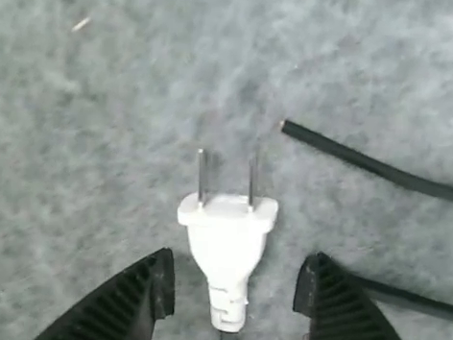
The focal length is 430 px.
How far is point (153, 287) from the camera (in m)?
0.112
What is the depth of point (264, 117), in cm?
10.9
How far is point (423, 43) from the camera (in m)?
0.098
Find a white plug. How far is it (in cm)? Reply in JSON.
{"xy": [227, 225], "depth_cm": 11.4}
